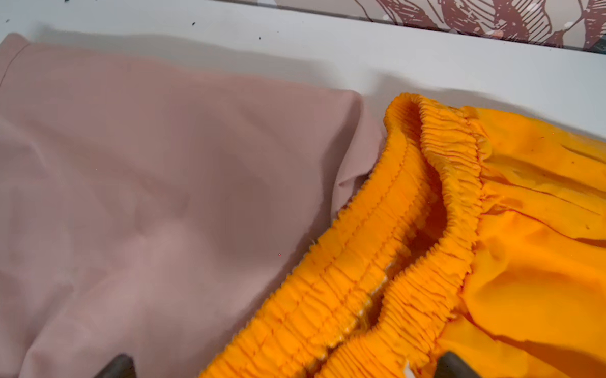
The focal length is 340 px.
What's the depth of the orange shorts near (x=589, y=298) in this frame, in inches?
About 8.7 in from the camera.
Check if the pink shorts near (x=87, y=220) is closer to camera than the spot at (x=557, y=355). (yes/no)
yes
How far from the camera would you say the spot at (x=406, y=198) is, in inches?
Its depth is about 7.7 in.
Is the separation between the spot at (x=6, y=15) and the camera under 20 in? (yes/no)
yes
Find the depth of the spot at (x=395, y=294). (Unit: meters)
Roughly 0.180 m.
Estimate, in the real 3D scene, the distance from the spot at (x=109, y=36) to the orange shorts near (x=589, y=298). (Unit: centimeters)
Approximately 36.8 cm.
